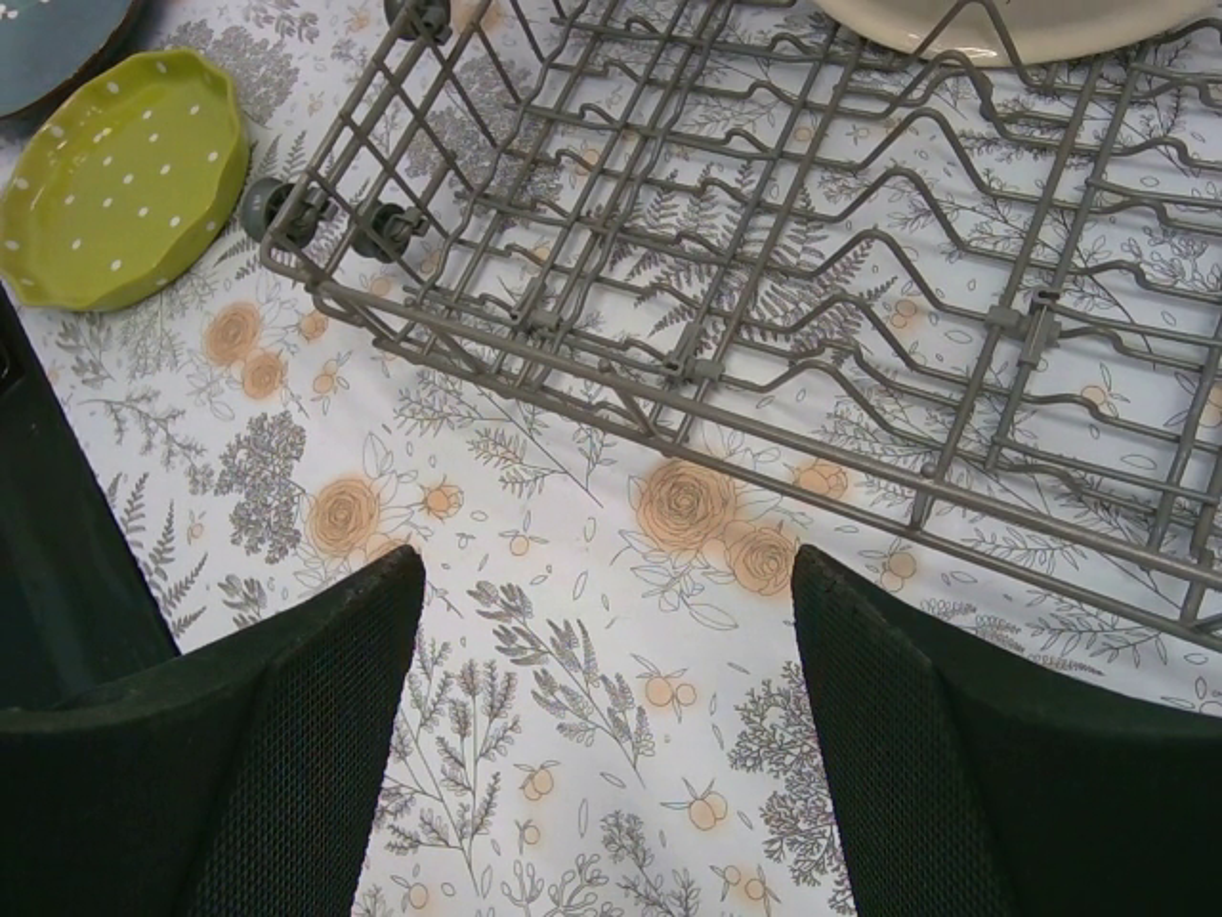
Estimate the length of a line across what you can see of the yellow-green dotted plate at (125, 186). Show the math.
Actual span ≈ 19.1 cm
Edge pixels: (20, 299), (228, 78)
Span in the image = √((228 − 20)² + (299 − 78)²) = 303 px
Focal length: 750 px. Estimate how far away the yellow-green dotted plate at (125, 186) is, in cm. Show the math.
Depth = focal length × actual span / span in the image = 750 × 19.1 / 303 = 47.3 cm
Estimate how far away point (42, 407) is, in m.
0.464
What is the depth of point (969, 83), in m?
0.338
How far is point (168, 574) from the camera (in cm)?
39.2
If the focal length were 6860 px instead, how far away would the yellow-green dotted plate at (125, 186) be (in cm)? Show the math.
Depth = focal length × actual span / span in the image = 6860 × 19.1 / 303 = 432.4 cm
